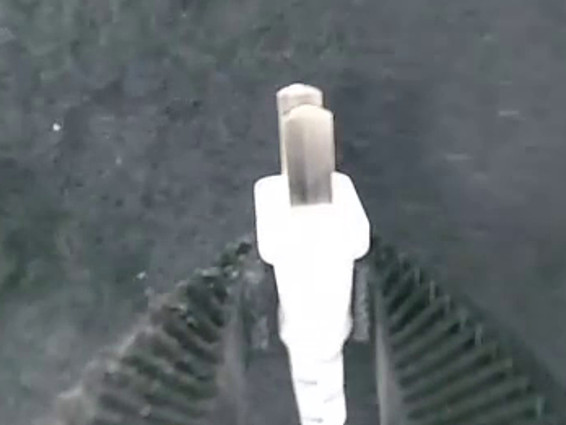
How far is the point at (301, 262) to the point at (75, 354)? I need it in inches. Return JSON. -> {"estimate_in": 1.8}
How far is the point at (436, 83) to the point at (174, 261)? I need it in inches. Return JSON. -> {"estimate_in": 2.1}
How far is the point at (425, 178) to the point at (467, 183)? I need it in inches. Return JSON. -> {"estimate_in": 0.3}
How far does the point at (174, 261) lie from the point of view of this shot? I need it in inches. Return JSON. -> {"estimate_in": 5.1}
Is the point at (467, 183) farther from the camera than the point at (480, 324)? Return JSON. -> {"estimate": true}
